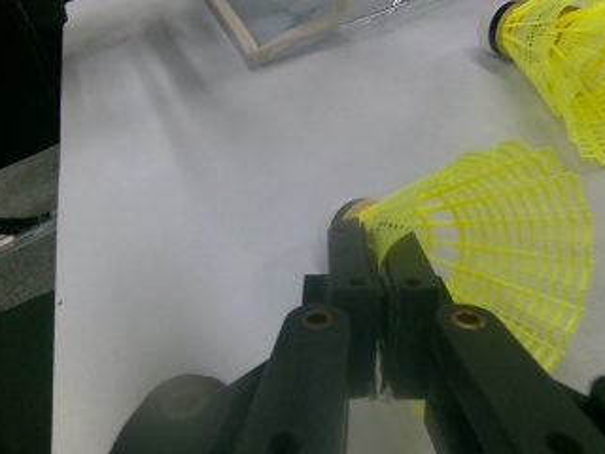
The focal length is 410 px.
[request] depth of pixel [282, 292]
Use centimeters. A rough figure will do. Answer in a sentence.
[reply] The distance from the camera to pixel [282, 292] is 16 cm.
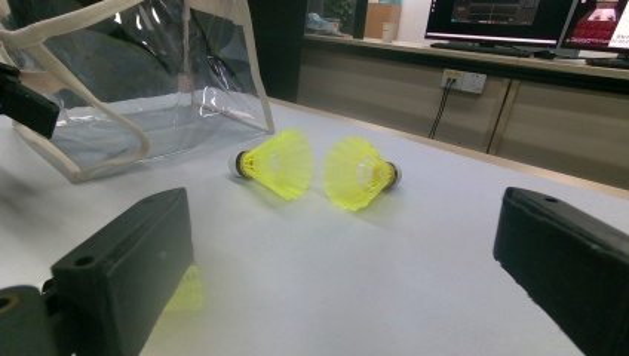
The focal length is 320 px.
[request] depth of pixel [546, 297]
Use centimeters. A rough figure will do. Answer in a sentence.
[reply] The distance from the camera to pixel [546, 297] is 8 cm.
